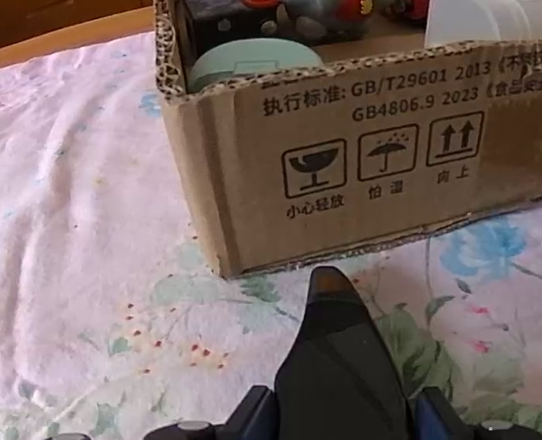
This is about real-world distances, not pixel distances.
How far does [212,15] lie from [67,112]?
0.096 metres

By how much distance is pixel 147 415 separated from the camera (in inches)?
6.57

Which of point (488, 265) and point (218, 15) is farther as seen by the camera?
point (218, 15)

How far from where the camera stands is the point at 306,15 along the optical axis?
0.271 m

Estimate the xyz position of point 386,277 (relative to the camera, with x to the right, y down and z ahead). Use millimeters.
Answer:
(40, 20, 198)

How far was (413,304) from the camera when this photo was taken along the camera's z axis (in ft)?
0.619

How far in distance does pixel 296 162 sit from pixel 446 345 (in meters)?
0.076

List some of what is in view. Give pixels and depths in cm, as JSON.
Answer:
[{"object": "cardboard box", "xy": [431, 118], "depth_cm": 17.4}]

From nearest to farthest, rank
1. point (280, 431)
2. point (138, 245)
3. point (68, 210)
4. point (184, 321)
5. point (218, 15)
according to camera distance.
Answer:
point (280, 431), point (184, 321), point (138, 245), point (68, 210), point (218, 15)

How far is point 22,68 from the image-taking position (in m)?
0.345

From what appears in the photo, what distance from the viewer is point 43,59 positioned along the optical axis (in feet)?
1.144

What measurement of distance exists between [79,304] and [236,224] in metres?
0.069

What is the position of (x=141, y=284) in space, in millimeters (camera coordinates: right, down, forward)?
(-48, 23, 207)

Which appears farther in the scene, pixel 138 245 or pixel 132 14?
pixel 132 14

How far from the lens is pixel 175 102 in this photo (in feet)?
0.495

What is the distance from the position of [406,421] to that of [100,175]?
6.98 inches

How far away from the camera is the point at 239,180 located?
172 mm

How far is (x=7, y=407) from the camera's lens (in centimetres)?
17.1
